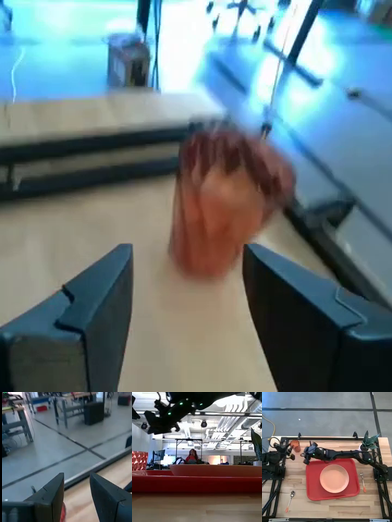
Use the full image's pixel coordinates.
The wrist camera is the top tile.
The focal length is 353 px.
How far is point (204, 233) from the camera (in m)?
0.285
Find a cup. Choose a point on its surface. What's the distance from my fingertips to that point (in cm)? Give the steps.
Where the fingertips would meet: at (191, 257), depth ≈ 10.9 cm
Cup: at (223, 207), depth ≈ 26.1 cm
Forward = object depth − fingertip depth = 26.1 − 10.9 = 15.2 cm
Right of the fingertips ≈ 3.9 cm
Down from the fingertips ≈ -1.1 cm
Distance = √(forward² + right² + down²) = √(15.2² + 3.9² + (-1.1)²) = 15.7 cm
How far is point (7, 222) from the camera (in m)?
0.324
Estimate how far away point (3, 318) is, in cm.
26.3
